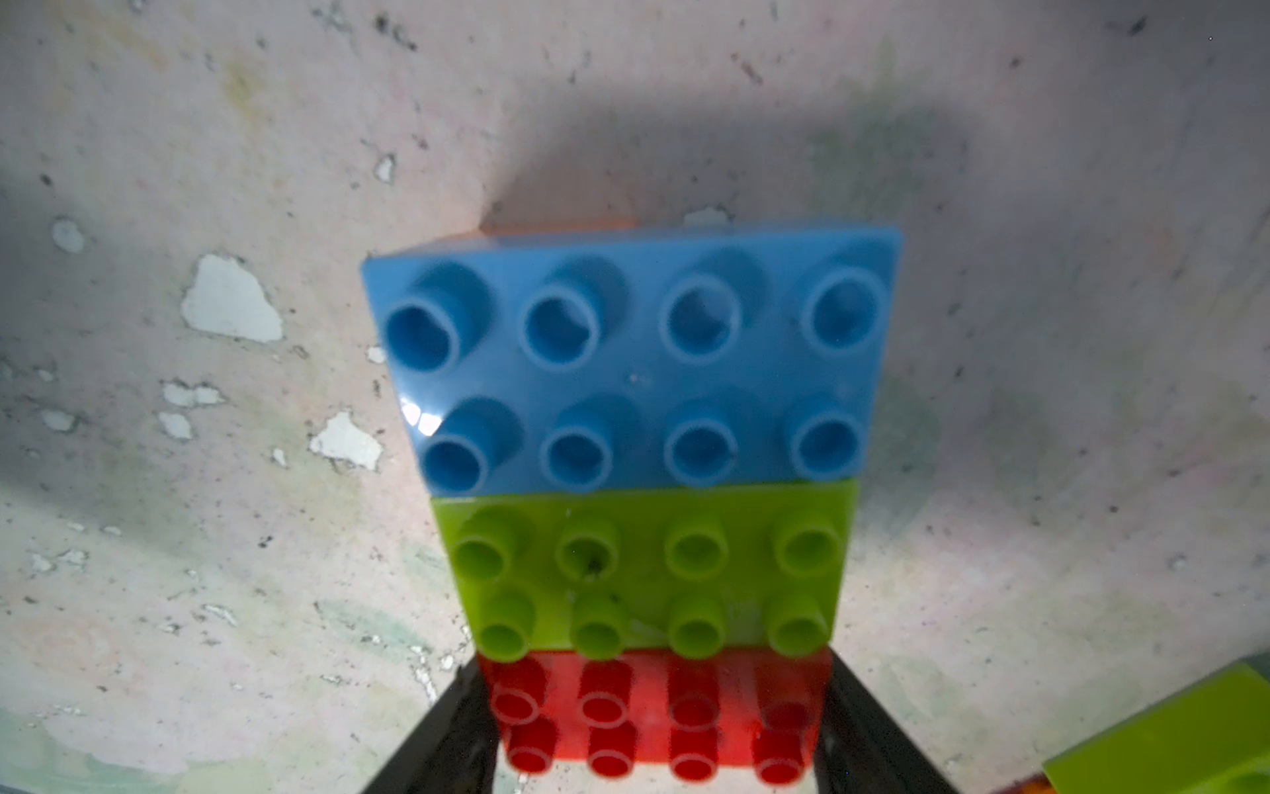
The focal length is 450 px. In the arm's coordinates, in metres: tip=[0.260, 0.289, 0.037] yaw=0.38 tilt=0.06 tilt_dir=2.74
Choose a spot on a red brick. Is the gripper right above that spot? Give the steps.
Red brick: pixel (659, 721)
Going straight down, the gripper lands at: (644, 664)
Gap right in the image ~ 0.004 m
Gap up in the image ~ 0.004 m
Image right, in the arm's axes = (cos(yaw), sin(yaw)) = (cos(0.38), sin(0.38)) = (0.929, 0.371)
Image up, in the arm's axes = (-sin(yaw), cos(yaw)) = (-0.371, 0.929)
Move = gap right * image right + gap up * image up = 0.004 * (0.929, 0.371) + 0.004 * (-0.371, 0.929) = (0.002, 0.005) m
New position = tip + move = (0.260, 0.289) + (0.002, 0.005) = (0.262, 0.294) m
Length of the move = sqrt(0.002**2 + 0.005**2) = 0.005 m
Lined up (within 0.02 m)? 0.005 < 0.02, so yes
